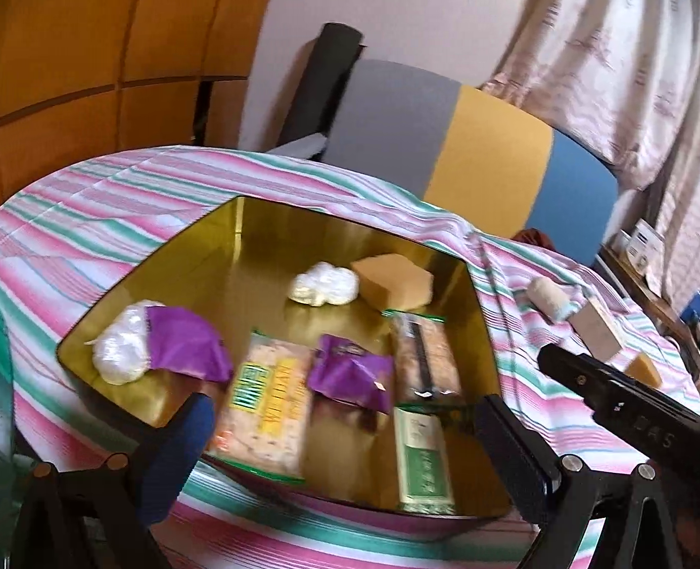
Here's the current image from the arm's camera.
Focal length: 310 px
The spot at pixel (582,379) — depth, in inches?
4.7
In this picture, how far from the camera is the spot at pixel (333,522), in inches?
5.1
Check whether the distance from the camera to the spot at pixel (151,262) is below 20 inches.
Yes.
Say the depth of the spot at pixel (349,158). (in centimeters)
99.5
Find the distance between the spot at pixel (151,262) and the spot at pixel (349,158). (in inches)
35.6
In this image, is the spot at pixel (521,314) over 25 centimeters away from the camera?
Yes.
